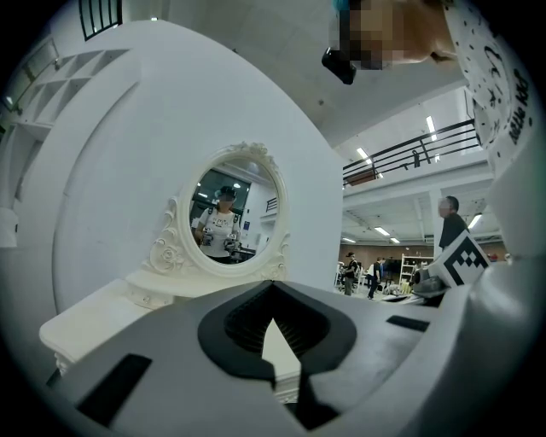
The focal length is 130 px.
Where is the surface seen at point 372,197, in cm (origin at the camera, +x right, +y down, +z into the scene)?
(231.7, -49.2, 253.6)

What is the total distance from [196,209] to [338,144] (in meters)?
5.834

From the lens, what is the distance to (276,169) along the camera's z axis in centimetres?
72.3

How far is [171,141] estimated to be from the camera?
1.600 ft

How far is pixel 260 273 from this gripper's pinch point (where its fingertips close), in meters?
0.567

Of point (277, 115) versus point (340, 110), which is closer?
point (277, 115)

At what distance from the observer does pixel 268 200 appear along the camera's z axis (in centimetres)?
73.1

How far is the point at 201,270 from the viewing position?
495 mm

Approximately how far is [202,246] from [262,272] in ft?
1.047

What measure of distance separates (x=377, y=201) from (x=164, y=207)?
346.9cm

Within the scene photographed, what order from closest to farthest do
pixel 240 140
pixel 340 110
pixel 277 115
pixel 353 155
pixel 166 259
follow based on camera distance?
pixel 166 259, pixel 240 140, pixel 277 115, pixel 340 110, pixel 353 155

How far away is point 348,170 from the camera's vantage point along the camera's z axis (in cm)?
367.9

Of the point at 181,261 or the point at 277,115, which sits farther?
the point at 277,115

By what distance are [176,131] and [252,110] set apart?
497 mm

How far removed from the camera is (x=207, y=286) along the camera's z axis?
18.34 inches

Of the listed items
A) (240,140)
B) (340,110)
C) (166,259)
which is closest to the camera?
(166,259)

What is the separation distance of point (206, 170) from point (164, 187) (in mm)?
209

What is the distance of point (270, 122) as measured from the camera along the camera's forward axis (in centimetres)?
77.5

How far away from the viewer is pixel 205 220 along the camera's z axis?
557mm

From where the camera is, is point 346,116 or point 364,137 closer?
point 346,116

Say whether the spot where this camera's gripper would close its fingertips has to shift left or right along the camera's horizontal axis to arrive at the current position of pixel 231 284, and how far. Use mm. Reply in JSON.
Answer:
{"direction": "left", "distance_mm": 196}

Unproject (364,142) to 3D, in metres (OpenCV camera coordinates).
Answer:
(3.815, -3.139, 4.211)

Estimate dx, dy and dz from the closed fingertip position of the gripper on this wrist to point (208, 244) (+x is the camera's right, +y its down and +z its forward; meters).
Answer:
(-0.299, 0.065, 0.440)

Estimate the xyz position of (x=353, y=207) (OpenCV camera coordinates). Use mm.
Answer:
(2180, -295, 3125)

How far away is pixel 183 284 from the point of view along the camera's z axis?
412 millimetres

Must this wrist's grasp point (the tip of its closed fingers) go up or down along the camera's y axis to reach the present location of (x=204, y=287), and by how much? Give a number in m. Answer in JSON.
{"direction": "down", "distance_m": 0.223}

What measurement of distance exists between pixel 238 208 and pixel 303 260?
1.671 ft
